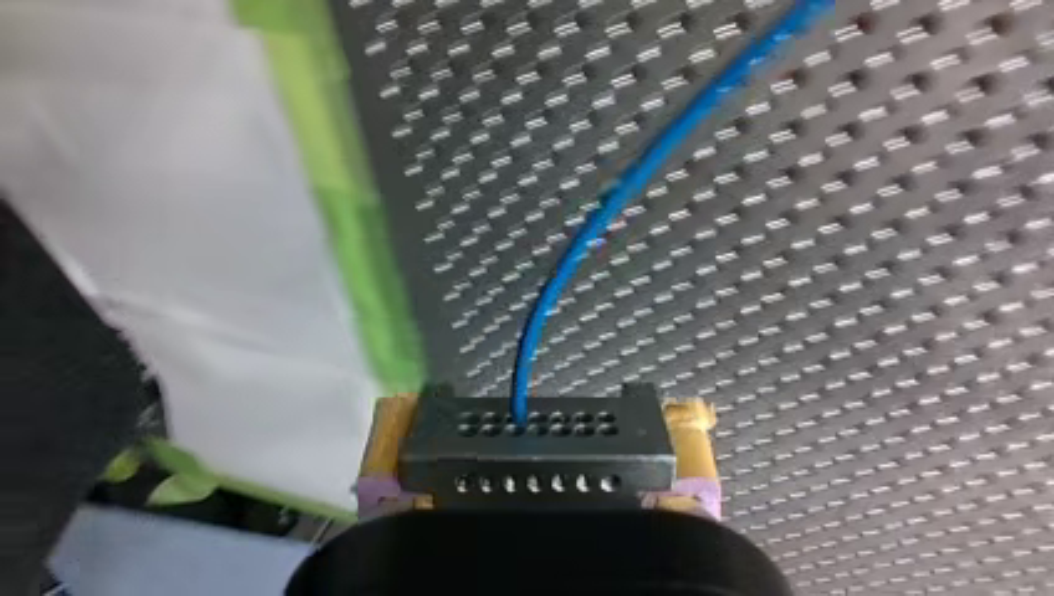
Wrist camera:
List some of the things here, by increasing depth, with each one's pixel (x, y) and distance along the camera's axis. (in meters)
green tape: [309, 70], 0.344 m
white paper sheet: [155, 155], 0.435 m
green tape: [190, 480], 0.736 m

